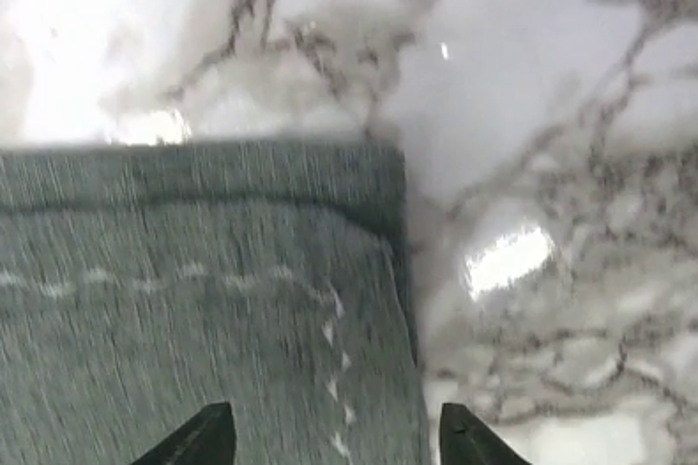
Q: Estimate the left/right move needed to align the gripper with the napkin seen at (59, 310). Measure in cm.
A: For the napkin seen at (59, 310): 6.8 cm to the left.
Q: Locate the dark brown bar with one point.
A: I can't see the dark brown bar here.
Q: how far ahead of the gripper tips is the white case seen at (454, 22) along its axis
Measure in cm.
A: This image doesn't seem to have a white case in it.
